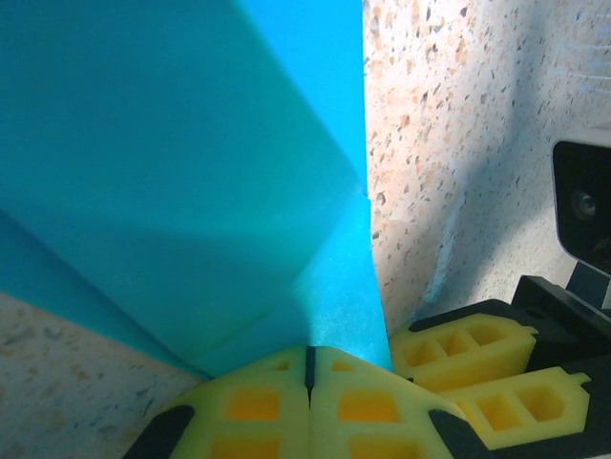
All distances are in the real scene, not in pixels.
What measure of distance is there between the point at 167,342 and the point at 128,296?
13 mm

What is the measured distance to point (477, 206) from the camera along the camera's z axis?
0.479ft

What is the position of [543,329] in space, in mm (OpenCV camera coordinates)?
(78, 33, 120)

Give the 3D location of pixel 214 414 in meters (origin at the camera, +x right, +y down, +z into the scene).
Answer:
(-0.015, 0.031, 0.062)

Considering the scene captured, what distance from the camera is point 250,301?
0.235ft

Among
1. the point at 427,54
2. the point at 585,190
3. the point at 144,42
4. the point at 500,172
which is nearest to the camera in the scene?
the point at 144,42

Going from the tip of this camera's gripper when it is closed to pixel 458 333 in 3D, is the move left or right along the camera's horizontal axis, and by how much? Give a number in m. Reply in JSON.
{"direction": "right", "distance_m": 0.050}

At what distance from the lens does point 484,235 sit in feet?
0.544

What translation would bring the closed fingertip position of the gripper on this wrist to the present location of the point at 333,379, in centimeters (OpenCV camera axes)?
(0.4, -0.5, -2.0)

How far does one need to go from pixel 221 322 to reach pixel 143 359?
1.4 cm

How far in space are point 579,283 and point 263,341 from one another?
59.9 centimetres

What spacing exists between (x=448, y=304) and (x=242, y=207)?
0.428 feet

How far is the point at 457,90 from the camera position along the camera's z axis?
102mm

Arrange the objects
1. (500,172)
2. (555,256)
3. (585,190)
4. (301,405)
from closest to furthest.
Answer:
(301,405) < (585,190) < (500,172) < (555,256)

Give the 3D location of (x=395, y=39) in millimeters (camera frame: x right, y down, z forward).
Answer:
(19, -39, 76)

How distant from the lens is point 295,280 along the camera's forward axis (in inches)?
3.04

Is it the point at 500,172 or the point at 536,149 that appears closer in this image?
the point at 500,172

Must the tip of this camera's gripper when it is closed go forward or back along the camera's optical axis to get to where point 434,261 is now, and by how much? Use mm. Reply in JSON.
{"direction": "forward", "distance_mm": 42}

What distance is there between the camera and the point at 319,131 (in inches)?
2.65

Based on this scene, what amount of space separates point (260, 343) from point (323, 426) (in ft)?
0.080

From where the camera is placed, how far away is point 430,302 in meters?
0.147

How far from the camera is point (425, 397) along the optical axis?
0.067 metres

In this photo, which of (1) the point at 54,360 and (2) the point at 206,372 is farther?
(2) the point at 206,372

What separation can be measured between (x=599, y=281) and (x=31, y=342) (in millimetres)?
628

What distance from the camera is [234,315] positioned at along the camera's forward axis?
0.230ft

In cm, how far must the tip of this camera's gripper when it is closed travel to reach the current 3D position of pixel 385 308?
3.7

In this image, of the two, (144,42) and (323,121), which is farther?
(323,121)
